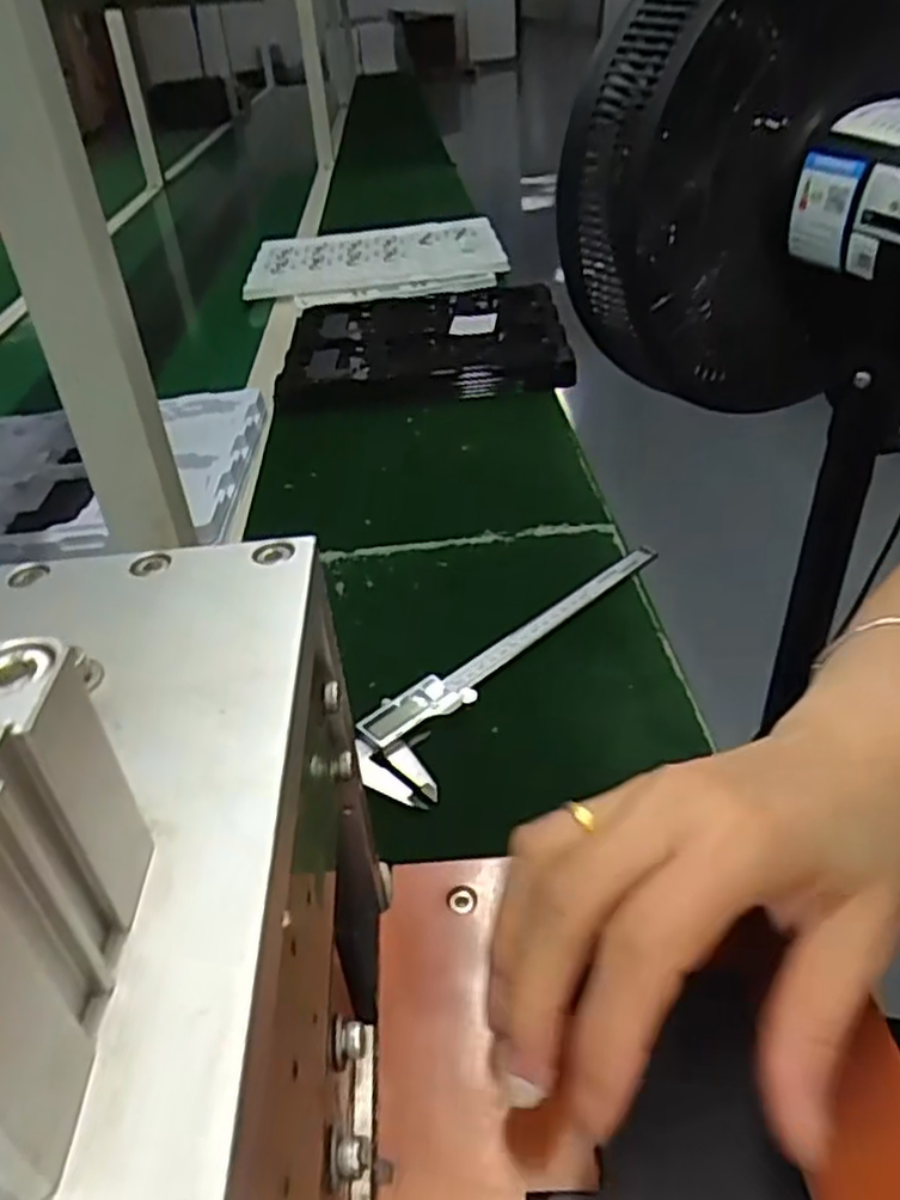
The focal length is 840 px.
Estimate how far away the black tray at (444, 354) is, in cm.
98.5
